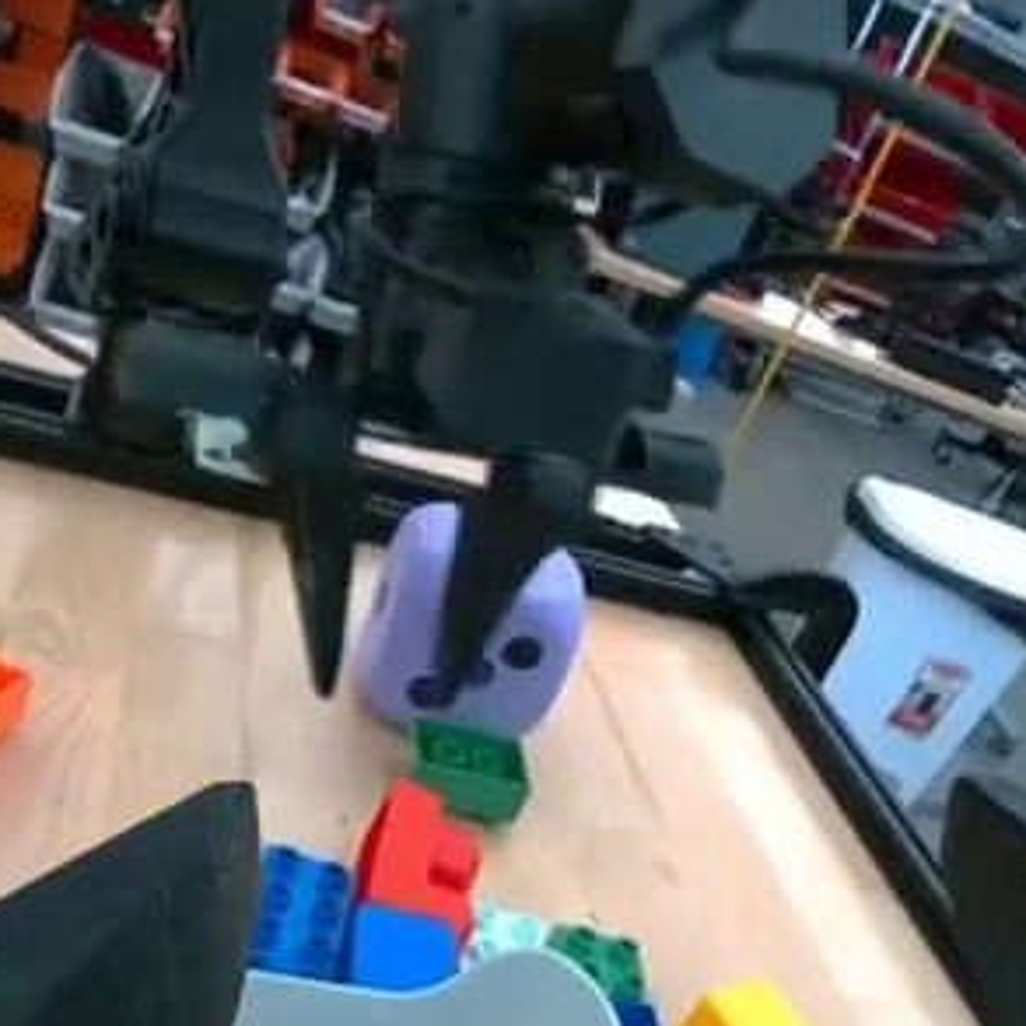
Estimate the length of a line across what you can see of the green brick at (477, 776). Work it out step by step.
Actual size ≈ 4.5 cm
Endpoints: (416, 761), (528, 789)
Apparent size = sqrt((528 - 416)^2 + (789 - 761)^2) = 115 px
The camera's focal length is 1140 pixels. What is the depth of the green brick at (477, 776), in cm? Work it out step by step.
Depth = focal length * actual size / apparent size = 1140 * 4.5 / 115 = 44.6 cm
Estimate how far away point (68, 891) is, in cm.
7.9
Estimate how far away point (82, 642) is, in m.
0.456
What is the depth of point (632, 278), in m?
2.136
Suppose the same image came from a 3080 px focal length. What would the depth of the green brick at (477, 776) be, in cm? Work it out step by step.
Depth = focal length * actual size / apparent size = 3080 * 4.5 / 115 = 120.5 cm
